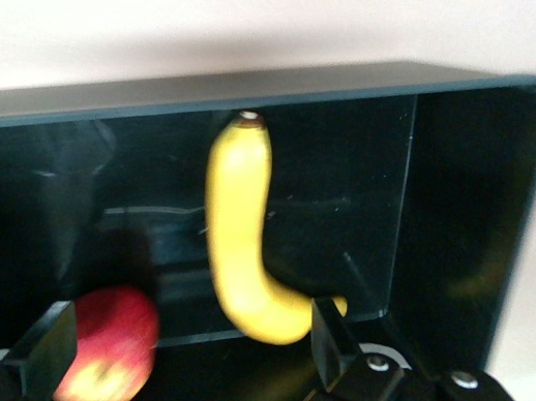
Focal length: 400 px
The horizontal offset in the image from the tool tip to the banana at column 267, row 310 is 0.043 m to the right.
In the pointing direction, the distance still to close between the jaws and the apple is 0.081 m.
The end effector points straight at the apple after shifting 0.060 m to the left and 0.078 m down.
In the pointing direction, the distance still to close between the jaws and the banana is 0.120 m.
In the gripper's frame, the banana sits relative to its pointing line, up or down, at 0.059 m down.
